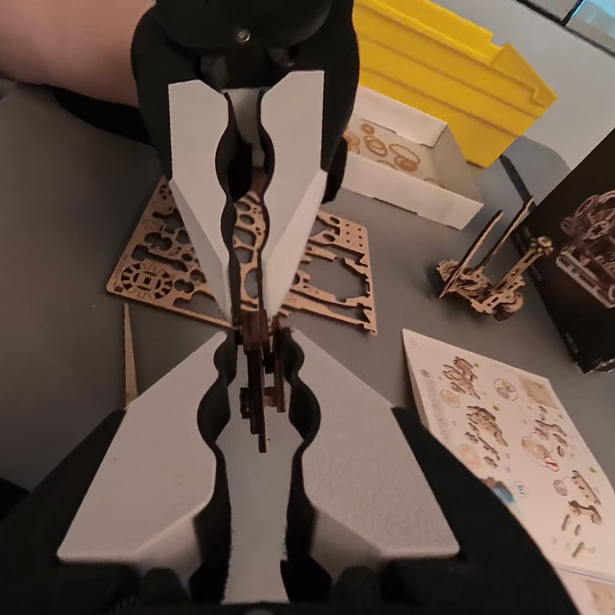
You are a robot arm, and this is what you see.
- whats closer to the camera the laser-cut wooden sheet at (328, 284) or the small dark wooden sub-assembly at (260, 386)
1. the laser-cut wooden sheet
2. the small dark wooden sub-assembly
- 2
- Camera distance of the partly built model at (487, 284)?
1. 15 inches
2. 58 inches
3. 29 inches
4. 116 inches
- 1
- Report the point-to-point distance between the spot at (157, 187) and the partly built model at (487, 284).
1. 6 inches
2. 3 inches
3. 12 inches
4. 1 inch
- 3
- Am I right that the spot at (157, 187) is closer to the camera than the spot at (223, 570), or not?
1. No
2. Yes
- 1
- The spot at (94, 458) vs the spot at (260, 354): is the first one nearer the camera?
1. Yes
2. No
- 1
